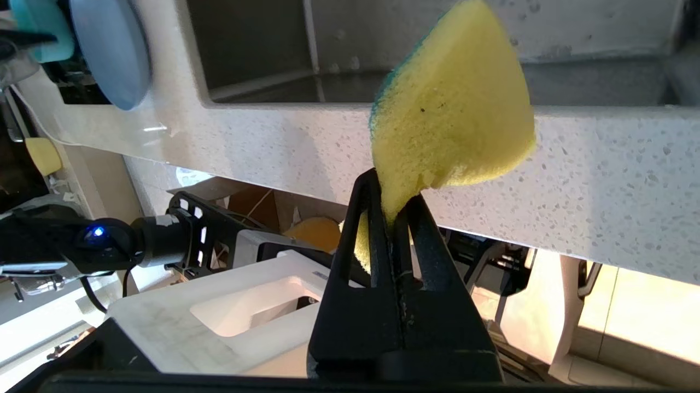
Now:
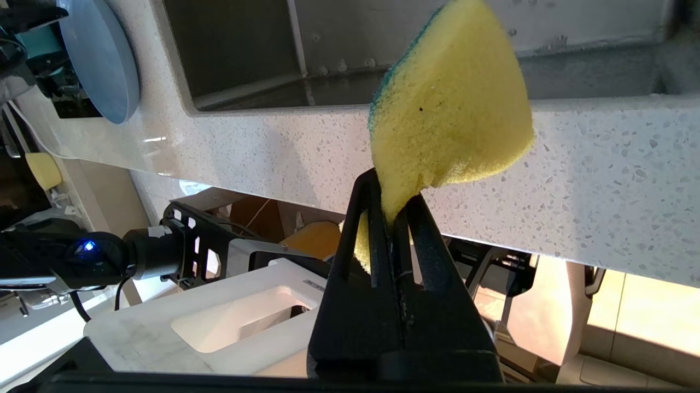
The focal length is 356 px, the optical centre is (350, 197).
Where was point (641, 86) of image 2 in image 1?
[655, 97]
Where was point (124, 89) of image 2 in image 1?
[138, 78]
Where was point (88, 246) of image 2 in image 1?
[98, 232]
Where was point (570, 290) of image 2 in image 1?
[563, 291]
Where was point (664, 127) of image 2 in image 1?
[677, 136]
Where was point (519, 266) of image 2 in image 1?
[513, 267]
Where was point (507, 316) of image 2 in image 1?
[500, 315]
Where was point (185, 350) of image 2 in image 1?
[206, 333]
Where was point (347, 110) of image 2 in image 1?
[369, 108]
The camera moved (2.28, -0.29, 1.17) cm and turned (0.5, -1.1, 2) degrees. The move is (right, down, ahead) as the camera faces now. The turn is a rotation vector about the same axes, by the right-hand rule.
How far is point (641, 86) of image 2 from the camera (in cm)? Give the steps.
Match in image 1: (655, 97)
Lens distortion: small
With the camera's turn undone = (655, 97) rotated by (-0.5, 1.1, -2) degrees = (663, 88)
Shift in x = 663 - 641 = 22 px
Pixels from centre = 663 - 350 = 313 px
Depth = (focal length · move right - pixels from centre · move ahead) / shift = (356 · 2.28 - 313 · 1.17) / 22 = (811.68 - 366.21) / 22 = 445.47 / 22 = 20.2 cm
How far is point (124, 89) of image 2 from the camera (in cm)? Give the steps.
Match in image 1: (138, 78)
Lens distortion: small
With the camera's turn undone = (138, 78) rotated by (-0.5, 1.1, -2) degrees = (144, 90)
Shift in x = 144 - 124 = 20 px
Pixels from centre = 144 - 350 = -206 px
Depth = (focal length · move right - pixels from centre · move ahead) / shift = (356 · 2.28 - (-206) · 1.17) / 20 = (811.68 - (-241.02)) / 20 = 1052.7 / 20 = 52.6 cm
